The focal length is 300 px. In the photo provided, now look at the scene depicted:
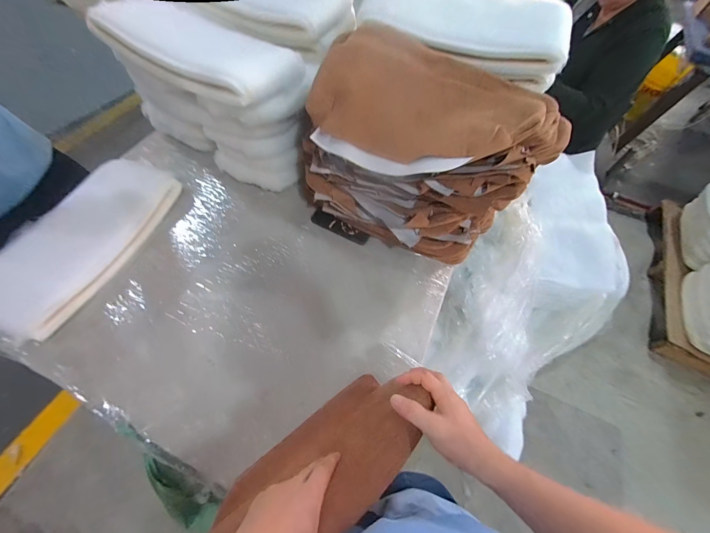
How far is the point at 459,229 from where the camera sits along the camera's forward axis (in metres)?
0.68

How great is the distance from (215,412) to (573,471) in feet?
4.69

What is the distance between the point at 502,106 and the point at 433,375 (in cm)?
53.0

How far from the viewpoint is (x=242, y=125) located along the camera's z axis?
676 mm

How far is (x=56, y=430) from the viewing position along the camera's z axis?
1190 millimetres

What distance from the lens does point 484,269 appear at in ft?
3.10

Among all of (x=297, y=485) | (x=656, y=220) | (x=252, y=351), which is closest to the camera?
(x=297, y=485)

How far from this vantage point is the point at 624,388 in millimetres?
1384

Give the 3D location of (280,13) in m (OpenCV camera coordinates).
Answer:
(-0.177, -0.599, 0.716)

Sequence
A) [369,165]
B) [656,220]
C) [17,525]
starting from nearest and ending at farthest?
[369,165]
[17,525]
[656,220]

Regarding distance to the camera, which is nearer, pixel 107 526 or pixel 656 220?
pixel 107 526

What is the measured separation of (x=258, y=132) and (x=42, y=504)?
1510mm

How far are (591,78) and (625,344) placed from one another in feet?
4.03

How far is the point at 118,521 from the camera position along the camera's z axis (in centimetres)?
109.7

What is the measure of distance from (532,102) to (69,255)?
99.8 cm

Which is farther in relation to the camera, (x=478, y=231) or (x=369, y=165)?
(x=478, y=231)

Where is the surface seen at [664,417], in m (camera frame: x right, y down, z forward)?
(1.372, 0.671, 1.338)

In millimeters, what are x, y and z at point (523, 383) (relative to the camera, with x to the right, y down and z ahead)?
(591, 413, 1061)

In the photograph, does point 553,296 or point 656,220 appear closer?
point 553,296

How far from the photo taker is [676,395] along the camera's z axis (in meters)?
1.37

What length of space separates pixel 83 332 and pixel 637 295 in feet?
7.72

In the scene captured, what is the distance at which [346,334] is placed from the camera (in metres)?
0.68

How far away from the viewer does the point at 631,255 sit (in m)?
1.81
